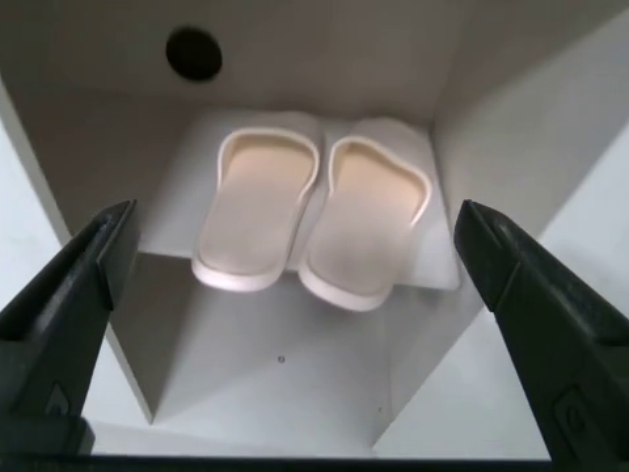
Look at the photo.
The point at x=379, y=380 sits 463 millimeters from the camera.
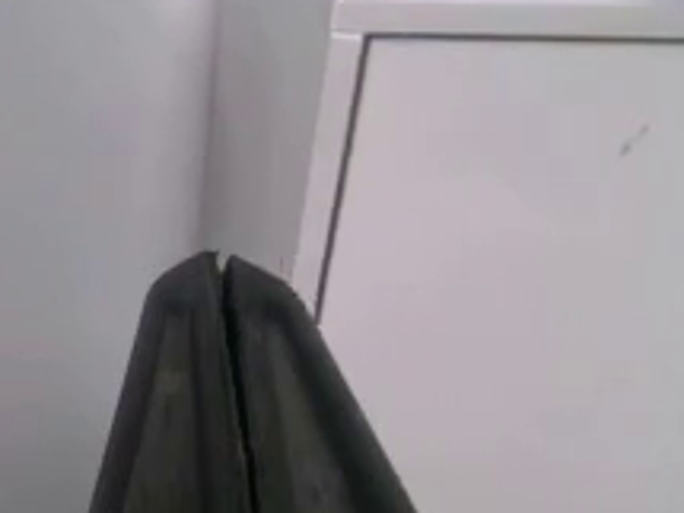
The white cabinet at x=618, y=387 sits 322 millimeters from the camera.
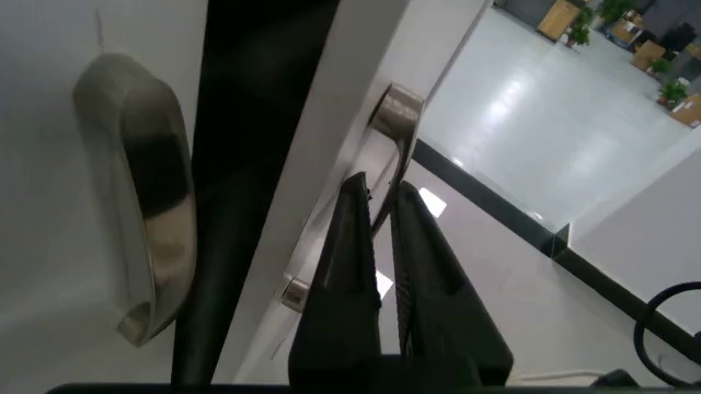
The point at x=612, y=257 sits 1118 millimeters from the camera.
